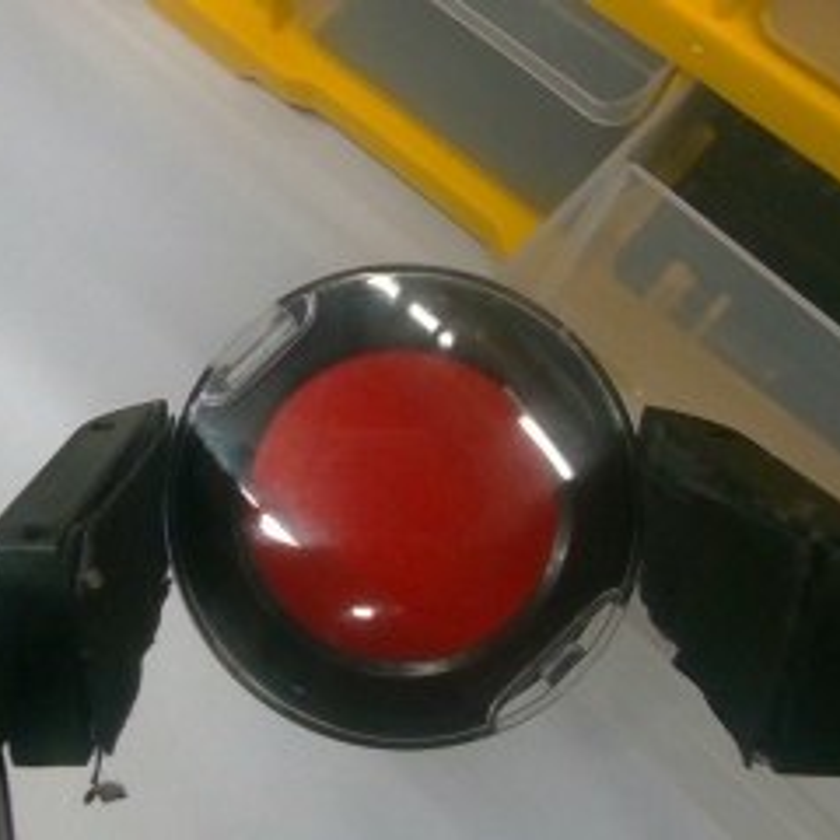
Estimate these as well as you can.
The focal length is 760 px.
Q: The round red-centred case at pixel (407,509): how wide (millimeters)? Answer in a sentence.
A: A grasp on the round red-centred case at pixel (407,509) requires a jaw opening of about 52 millimeters.
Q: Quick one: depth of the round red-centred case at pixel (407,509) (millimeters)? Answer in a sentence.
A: The camera sees the round red-centred case at pixel (407,509) at a depth of 82 millimeters.
